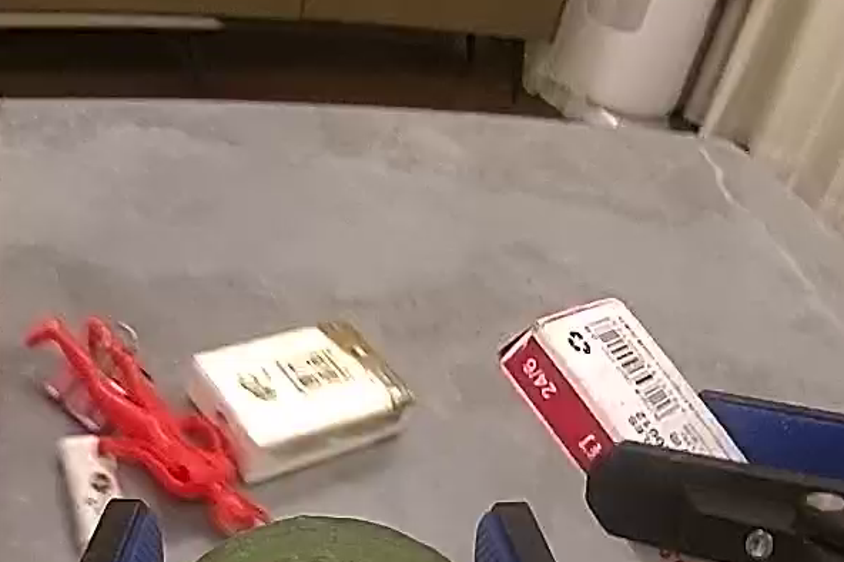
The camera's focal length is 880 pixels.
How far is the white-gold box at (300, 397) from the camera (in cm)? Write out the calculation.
True size ~ 5.6 cm
Edge pixels: (278, 332), (323, 462)
Size in pixels = sqrt((323 - 278)**2 + (462 - 332)**2) = 138 px
Distance = focal length * true size / size in pixels = 880 * 5.6 / 138 = 35.7 cm
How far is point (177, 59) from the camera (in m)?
1.677
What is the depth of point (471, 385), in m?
0.397
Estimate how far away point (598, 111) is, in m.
1.885
